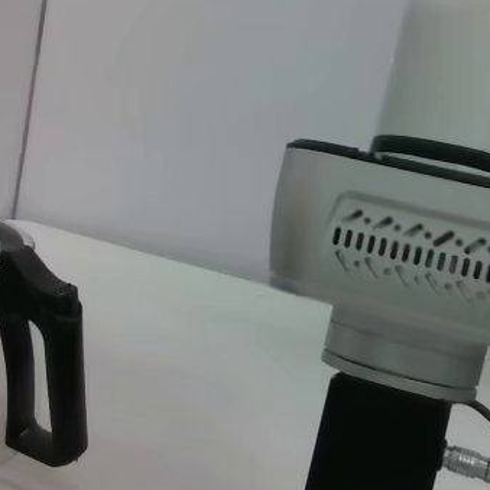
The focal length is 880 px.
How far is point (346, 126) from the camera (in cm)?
80.4
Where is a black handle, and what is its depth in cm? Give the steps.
Position in the image: (25, 292)
Edge pixels: (27, 247), (55, 466)
Span in pixels = sqrt((55 - 27)**2 + (466 - 247)**2) = 221 px
True span ~ 10.9 cm
Distance = focal length * true span / span in pixels = 880 * 10.9 / 221 = 43.4 cm
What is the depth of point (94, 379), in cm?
57.9
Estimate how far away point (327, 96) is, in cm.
79.8
